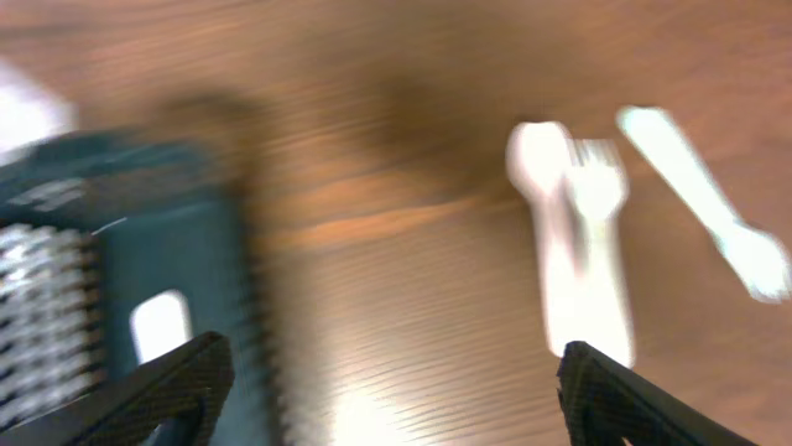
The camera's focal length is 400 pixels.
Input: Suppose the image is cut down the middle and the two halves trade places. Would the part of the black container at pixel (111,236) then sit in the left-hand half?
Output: No.
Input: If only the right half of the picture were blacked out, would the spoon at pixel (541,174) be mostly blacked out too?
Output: Yes.
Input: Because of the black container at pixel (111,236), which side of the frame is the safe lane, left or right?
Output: Right.
